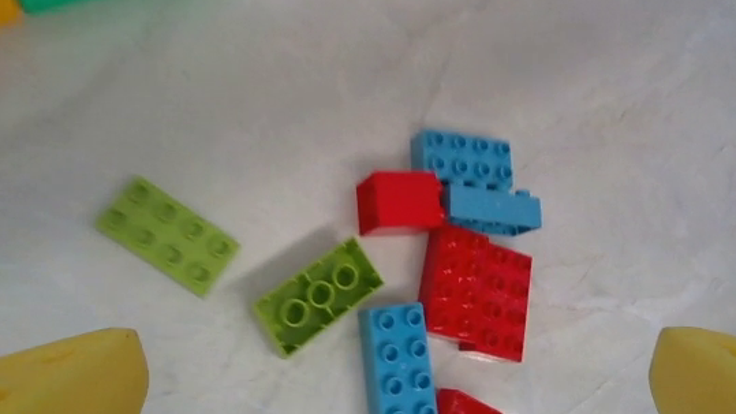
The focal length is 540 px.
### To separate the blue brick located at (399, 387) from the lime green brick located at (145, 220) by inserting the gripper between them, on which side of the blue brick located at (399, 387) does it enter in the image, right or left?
left

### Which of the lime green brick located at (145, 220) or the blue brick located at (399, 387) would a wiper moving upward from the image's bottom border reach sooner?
the blue brick

